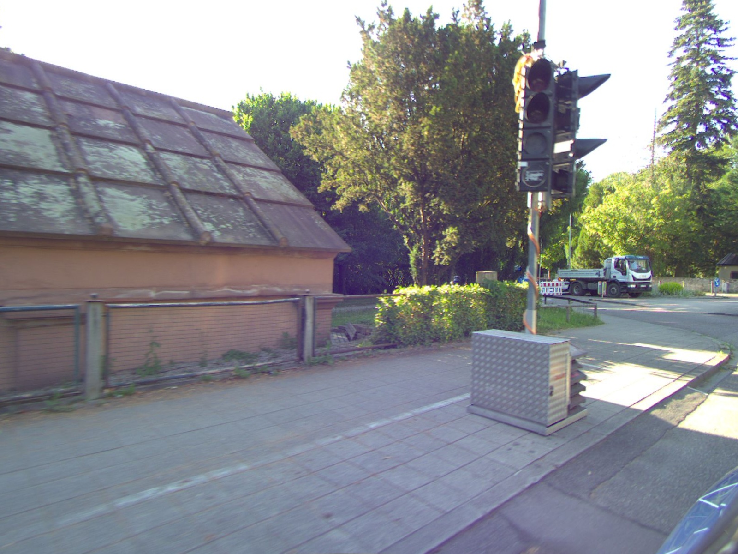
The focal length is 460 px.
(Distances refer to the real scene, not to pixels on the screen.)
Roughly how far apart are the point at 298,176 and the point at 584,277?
79.4 ft

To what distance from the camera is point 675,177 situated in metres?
45.2

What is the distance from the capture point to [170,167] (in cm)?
732

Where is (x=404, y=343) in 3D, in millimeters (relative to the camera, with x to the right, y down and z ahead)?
(581, 1052, 7627)

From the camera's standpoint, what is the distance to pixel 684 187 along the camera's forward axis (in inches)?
1743

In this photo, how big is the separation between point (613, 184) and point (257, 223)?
57.5 m

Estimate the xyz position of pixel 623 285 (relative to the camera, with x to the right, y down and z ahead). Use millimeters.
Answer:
(17248, 529, 32117)

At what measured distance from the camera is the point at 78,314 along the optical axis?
426 centimetres

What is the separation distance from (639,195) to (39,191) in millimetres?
48564

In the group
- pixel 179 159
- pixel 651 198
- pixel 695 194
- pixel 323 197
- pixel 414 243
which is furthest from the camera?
pixel 695 194

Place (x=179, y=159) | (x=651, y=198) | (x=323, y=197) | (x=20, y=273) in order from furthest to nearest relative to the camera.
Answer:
(x=651, y=198), (x=323, y=197), (x=179, y=159), (x=20, y=273)

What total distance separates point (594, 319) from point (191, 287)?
11.8 metres

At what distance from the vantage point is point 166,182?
268 inches

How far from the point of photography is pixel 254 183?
27.7 ft

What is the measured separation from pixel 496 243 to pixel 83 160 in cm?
1289

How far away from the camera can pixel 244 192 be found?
7799 mm

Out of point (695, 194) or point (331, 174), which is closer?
point (331, 174)

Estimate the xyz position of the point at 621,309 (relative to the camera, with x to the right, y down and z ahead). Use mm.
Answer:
(10672, 1319, 20060)

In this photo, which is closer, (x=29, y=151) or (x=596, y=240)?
(x=29, y=151)

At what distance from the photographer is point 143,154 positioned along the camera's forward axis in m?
7.32

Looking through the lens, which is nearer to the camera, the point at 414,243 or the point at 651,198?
the point at 414,243

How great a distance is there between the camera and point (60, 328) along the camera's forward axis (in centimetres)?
518

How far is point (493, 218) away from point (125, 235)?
683 cm
